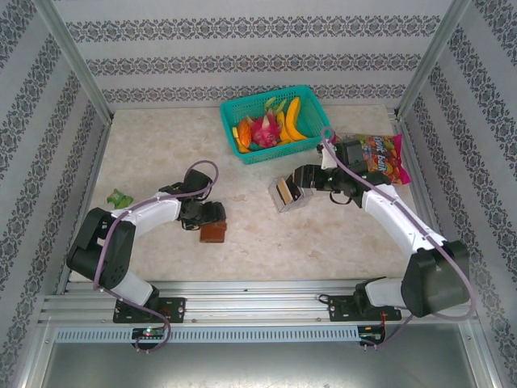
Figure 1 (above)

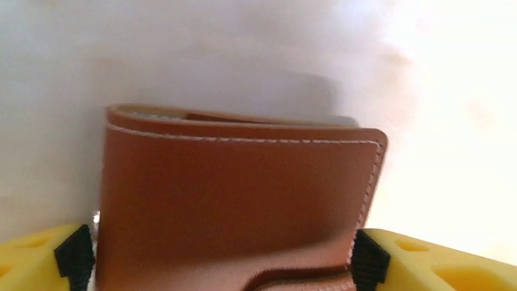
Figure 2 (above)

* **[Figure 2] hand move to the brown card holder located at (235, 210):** Right by 0.1 in; up by 0.5 in; back by 0.1 in
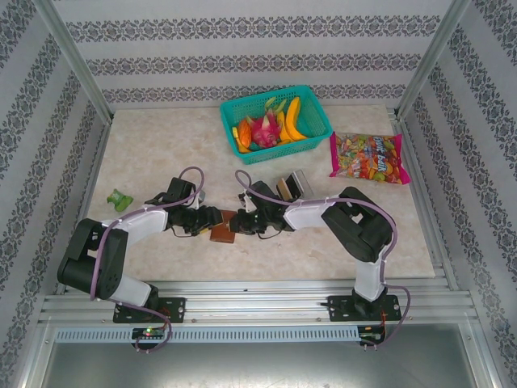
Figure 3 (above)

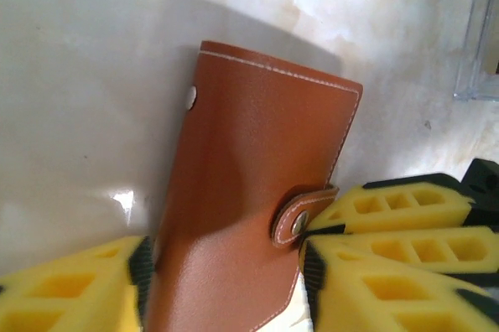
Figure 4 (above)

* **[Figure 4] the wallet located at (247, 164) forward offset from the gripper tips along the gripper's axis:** 0.4 in
